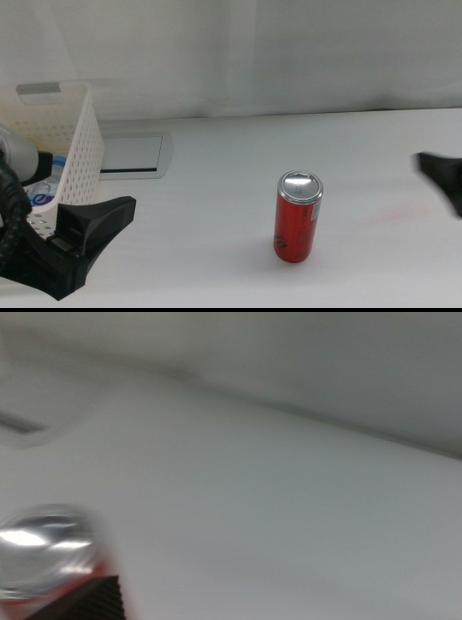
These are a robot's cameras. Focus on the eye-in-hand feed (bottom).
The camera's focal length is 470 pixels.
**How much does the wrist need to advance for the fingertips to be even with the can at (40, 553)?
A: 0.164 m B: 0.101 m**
B

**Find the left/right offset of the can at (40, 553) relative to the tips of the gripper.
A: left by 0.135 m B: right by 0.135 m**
A

